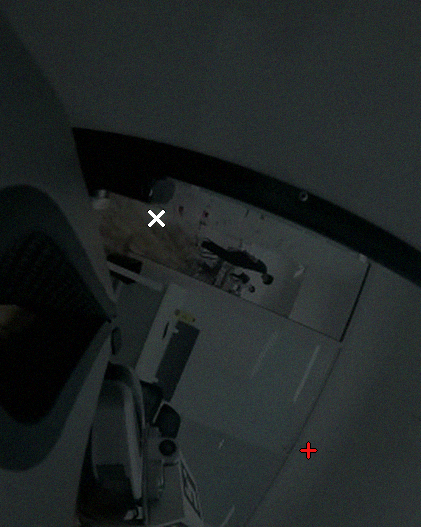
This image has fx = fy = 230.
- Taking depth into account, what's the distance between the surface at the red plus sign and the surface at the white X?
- Approx. 3.09 m
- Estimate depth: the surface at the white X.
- Approx. 2.73 m
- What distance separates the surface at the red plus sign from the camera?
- Approx. 1.85 m
